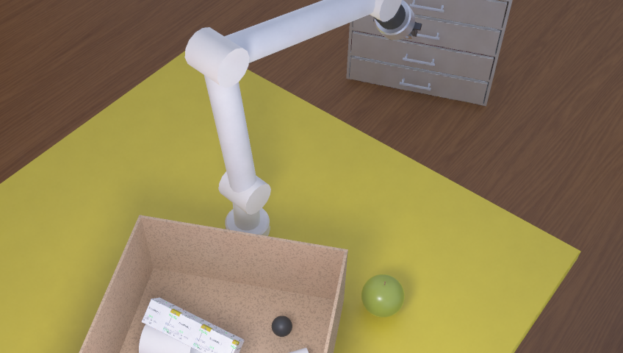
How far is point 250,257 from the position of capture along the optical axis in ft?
4.906

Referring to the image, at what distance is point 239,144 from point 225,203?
0.328 meters

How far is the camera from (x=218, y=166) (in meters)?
1.784

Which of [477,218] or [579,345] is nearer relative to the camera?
[477,218]

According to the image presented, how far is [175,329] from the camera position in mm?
1352

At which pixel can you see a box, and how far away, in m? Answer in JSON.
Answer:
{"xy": [189, 329], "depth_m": 1.346}

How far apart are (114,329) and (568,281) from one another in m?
1.603

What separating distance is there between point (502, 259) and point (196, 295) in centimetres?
63.5

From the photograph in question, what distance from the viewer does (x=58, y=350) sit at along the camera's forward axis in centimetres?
147.0

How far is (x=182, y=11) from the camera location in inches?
133.97

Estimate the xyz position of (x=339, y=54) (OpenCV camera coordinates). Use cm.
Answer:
(11.4, -50.4, 322.3)

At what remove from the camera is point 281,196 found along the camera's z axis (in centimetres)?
172.7

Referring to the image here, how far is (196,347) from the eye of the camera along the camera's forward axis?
4.398 feet

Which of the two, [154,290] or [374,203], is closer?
[154,290]

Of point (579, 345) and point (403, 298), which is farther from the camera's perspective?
point (579, 345)

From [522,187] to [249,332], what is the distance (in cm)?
154.9

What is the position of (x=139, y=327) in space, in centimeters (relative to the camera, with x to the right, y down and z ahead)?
(-33.2, 29.1, 150.1)

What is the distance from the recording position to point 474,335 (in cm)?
150.2
